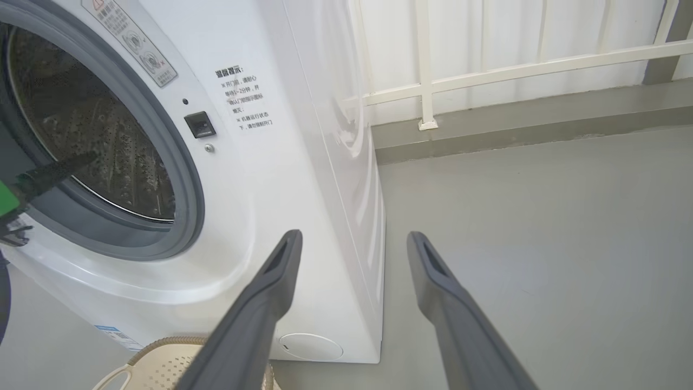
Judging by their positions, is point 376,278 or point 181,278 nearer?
point 181,278

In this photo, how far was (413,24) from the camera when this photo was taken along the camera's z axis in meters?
0.799

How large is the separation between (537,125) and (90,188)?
1140 mm

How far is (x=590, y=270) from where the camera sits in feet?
1.598

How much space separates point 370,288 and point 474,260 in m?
0.300

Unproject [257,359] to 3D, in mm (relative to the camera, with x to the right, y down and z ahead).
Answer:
(-20, 38, 59)

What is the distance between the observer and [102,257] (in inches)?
14.72

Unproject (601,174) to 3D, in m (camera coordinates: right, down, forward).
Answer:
(0.703, -0.052, 0.699)

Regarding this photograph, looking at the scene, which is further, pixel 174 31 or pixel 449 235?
pixel 449 235

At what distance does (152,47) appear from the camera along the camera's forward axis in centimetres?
19.4

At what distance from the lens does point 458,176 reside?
0.848 metres

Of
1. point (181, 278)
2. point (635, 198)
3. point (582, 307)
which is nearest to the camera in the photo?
point (181, 278)

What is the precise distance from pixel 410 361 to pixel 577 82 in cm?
109.9

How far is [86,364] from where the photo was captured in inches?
22.46

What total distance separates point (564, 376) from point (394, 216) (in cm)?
47.4

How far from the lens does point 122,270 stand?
384 millimetres

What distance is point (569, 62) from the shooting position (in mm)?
817

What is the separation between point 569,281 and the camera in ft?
1.570

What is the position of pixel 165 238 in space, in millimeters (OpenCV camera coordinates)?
(-225, 56, 326)

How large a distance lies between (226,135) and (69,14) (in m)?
0.145

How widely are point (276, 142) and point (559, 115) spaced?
1.032 meters

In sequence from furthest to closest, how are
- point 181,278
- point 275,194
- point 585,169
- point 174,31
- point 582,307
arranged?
point 585,169 → point 582,307 → point 181,278 → point 275,194 → point 174,31

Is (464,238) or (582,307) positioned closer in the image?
(582,307)
